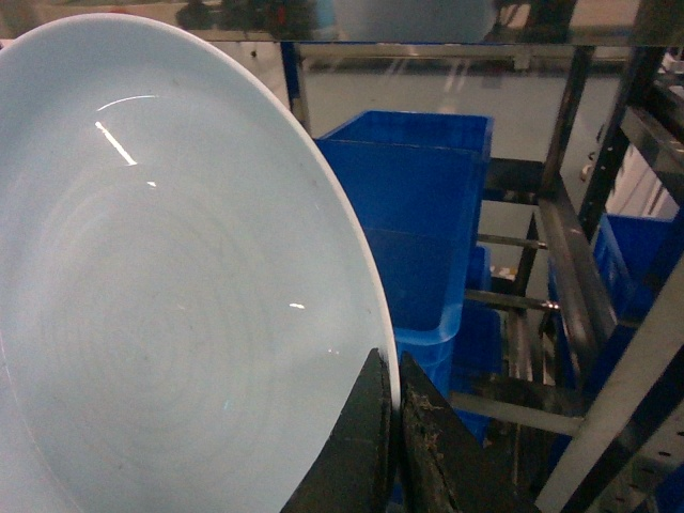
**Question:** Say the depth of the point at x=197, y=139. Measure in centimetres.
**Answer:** Around 11.3 cm.

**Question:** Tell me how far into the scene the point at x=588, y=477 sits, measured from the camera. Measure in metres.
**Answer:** Around 0.549 m.

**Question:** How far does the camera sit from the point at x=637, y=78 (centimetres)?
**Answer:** Around 81.9 cm.

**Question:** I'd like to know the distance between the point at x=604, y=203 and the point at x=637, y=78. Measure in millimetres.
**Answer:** Around 245 mm.

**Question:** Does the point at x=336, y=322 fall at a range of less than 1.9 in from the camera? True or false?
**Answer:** False.

